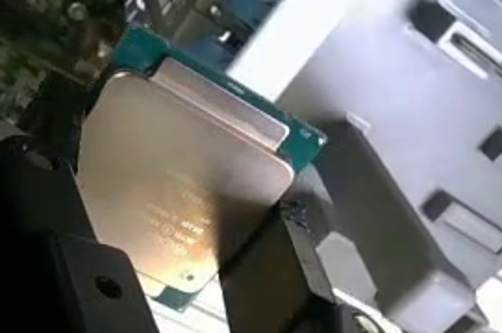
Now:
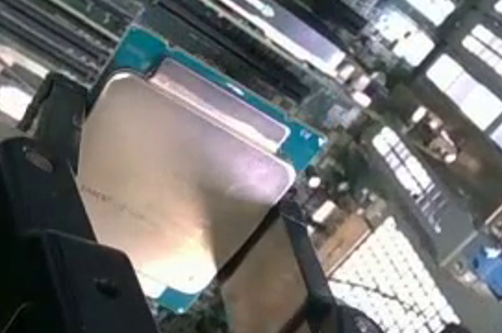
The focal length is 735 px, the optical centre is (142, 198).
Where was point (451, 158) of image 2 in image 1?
hidden
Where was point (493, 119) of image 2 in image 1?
hidden
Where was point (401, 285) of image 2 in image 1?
hidden
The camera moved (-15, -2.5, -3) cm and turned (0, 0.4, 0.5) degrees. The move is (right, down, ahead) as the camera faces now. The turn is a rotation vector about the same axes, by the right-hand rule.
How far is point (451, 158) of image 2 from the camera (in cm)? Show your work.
Match in image 1: hidden, so can't triangulate
Depth by eye ~ 31.3 cm
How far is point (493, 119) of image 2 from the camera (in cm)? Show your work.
Match in image 1: hidden, so can't triangulate
Depth by eye ~ 30.4 cm
